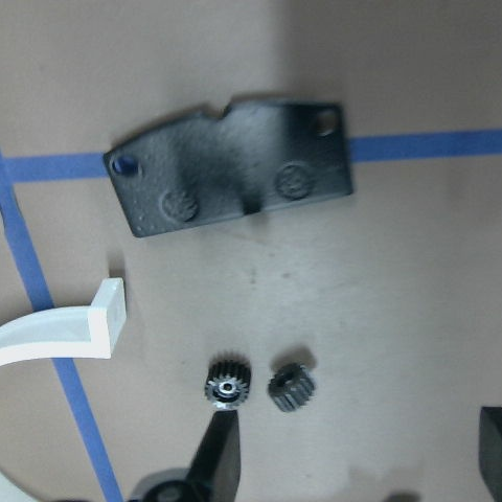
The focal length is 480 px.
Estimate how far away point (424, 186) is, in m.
0.20
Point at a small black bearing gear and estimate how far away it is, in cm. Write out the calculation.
Pixel: (292, 384)
Endpoints: (273, 399), (310, 374)
Apparent span = √((310 − 273)² + (399 − 374)²) = 45 px
Actual span ≈ 2.0 cm
Distance = focal length × actual span / apparent span = 480 × 2.0 / 45 = 21.3 cm
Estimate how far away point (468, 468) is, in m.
0.28
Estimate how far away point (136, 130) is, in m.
0.18
